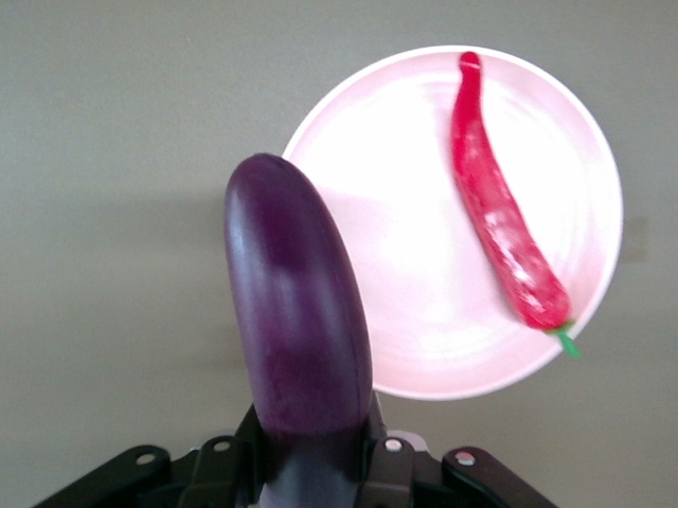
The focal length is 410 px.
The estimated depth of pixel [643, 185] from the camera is 25.1 centimetres.
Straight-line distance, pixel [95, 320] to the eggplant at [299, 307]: 21.7 centimetres.
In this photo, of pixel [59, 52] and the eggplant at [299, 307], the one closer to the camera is the eggplant at [299, 307].
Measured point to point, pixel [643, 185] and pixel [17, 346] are 41.0 centimetres apart.
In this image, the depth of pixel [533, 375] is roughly 27.4 centimetres.
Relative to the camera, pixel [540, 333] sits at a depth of 25.3 centimetres.
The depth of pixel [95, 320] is 26.1 centimetres.
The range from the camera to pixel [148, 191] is 24.6 centimetres.
